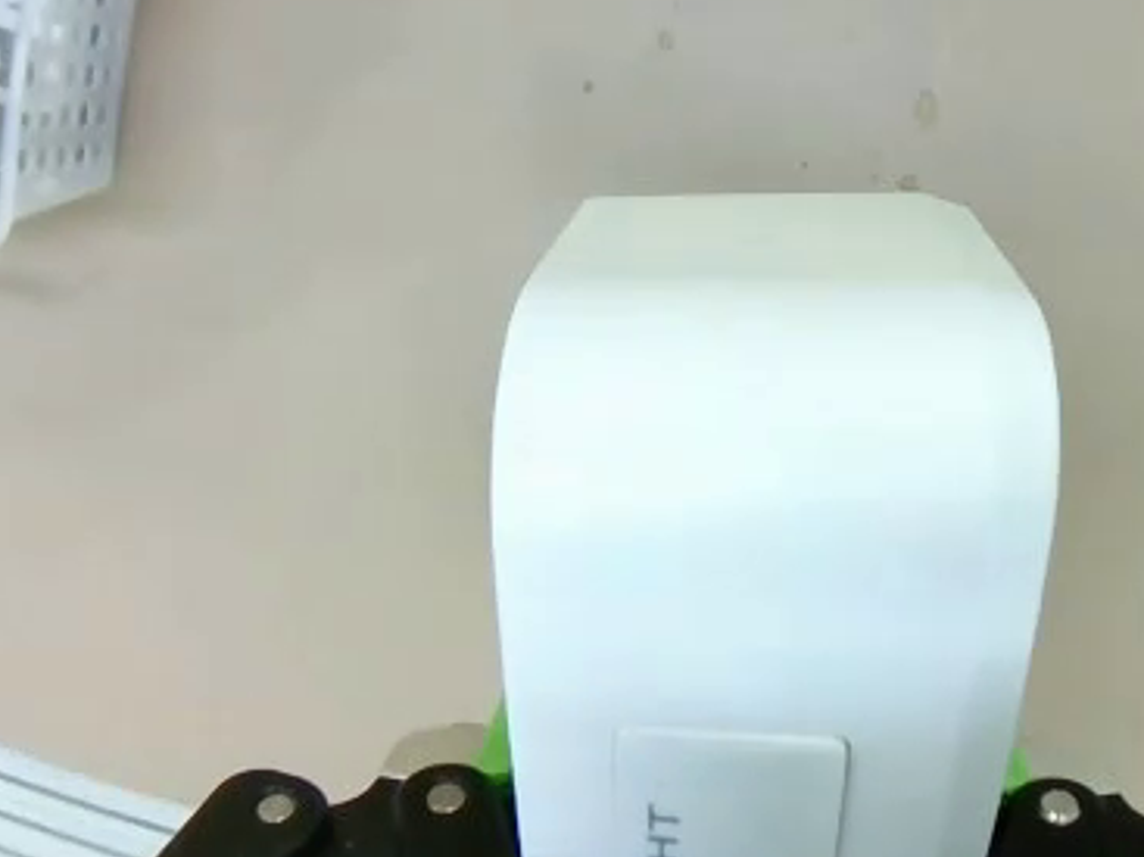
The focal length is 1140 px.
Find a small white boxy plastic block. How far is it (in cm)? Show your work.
Location: (777, 406)
Edge pixels: (500, 615), (1036, 615)
Size in the image = 1036 − 500 = 536 px
Actual size ≈ 4.3 cm
Distance = focal length × actual size ÷ size in the image = 1140 × 4.3 ÷ 536 = 9.1 cm
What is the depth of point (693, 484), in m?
0.085
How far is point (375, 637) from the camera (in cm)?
30.8
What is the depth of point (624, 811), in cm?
9.4
